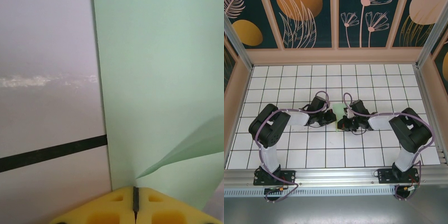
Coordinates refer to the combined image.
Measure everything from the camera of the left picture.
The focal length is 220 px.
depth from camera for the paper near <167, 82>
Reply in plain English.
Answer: The paper near <167, 82> appears at a camera distance of 9.8 cm.
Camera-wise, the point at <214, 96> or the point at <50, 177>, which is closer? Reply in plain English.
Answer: Out of the point at <214, 96> and the point at <50, 177>, closest to the camera is the point at <50, 177>.
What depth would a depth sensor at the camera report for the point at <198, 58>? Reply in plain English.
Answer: The distance between the camera and the point at <198, 58> comes out to 11.1 cm.
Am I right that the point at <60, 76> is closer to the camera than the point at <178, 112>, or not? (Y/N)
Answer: Y
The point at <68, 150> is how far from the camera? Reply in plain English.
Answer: The camera sees the point at <68, 150> at a depth of 7.4 cm.
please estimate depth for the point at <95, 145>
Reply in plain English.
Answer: Judging by eye, the point at <95, 145> is 8.0 cm from the camera.
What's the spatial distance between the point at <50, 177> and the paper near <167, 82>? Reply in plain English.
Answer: Measured point to point, the point at <50, 177> and the paper near <167, 82> are 6.2 cm apart.
